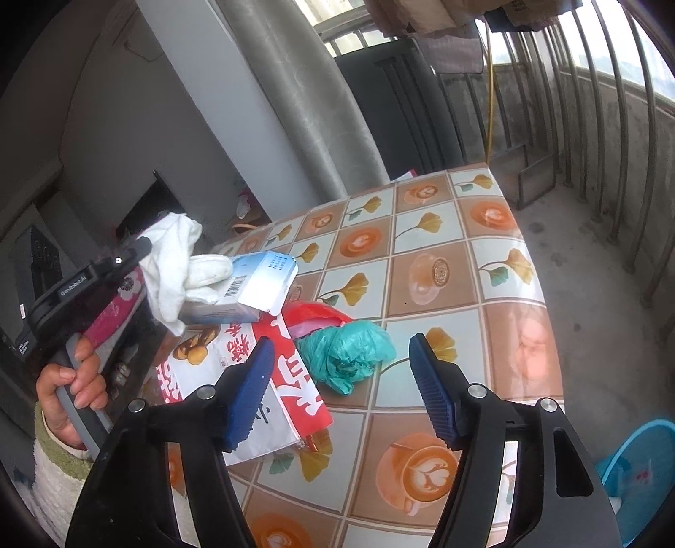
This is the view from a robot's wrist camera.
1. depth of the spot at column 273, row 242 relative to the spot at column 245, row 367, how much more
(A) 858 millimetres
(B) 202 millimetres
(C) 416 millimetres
C
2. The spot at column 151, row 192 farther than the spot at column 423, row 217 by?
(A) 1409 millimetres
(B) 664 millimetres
A
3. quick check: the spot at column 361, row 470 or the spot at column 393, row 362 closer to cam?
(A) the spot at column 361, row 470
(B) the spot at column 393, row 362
A
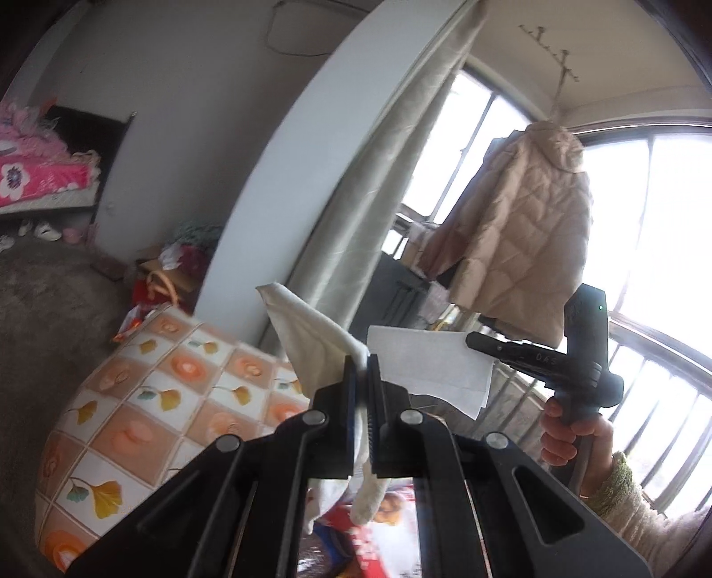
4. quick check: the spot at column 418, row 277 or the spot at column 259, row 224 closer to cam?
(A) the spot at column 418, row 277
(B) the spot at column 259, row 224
B
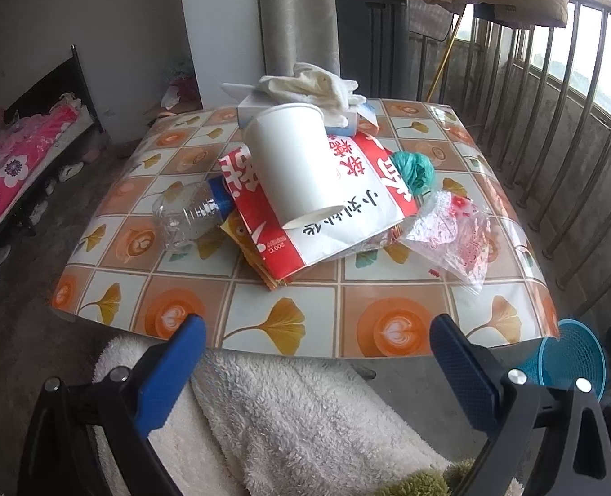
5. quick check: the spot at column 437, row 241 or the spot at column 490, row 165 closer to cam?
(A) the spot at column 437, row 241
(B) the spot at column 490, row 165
A
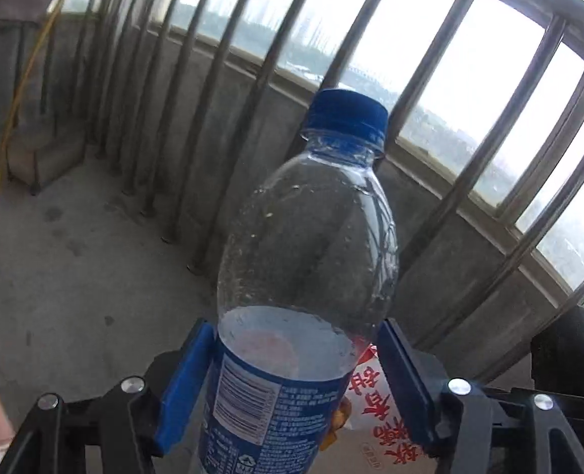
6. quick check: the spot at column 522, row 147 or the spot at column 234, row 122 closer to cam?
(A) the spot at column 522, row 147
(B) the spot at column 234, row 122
A
